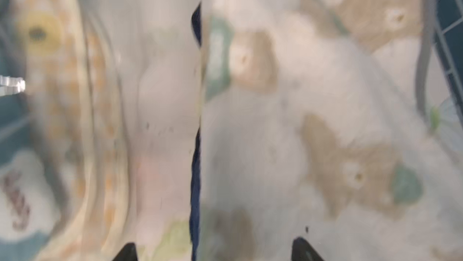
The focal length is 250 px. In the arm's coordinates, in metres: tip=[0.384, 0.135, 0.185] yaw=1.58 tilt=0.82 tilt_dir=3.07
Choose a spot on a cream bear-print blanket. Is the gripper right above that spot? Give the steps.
Cream bear-print blanket: pixel (424, 243)
Where the gripper would land: (195, 221)
Error right in the picture ≈ 0.154 m
Error up in the picture ≈ -0.006 m
Picture right, in the arm's axes = (cos(yaw), sin(yaw)) = (cos(1.58), sin(1.58)) = (-0.009, 1.000)
Picture up, in the arm's axes = (-sin(yaw), cos(yaw)) = (-1.000, -0.009)
Move = error right × picture right + error up × picture up = 0.154 × (-0.009, 1.000) + (-0.006) × (-1.000, -0.009) = (0.005, 0.154) m
Goal = tip + move = (0.384, 0.135) + (0.005, 0.154) = (0.389, 0.289) m
Length of the move = √(0.005² + 0.154²) = 0.154 m
Lined up (within 0.02 m)? 0.154 ≥ 0.02, so no
